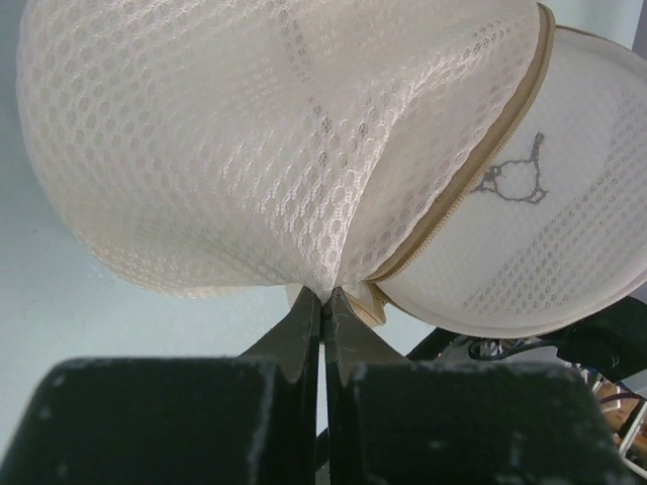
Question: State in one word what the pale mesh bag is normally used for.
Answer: laundry

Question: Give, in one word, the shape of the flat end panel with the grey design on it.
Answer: round

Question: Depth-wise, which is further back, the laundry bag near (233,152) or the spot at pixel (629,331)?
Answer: spot at pixel (629,331)

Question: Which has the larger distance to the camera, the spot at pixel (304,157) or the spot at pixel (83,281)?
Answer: spot at pixel (83,281)

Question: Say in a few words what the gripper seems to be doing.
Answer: handling a zipped mesh bag

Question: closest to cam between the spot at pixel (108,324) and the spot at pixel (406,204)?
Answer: spot at pixel (406,204)

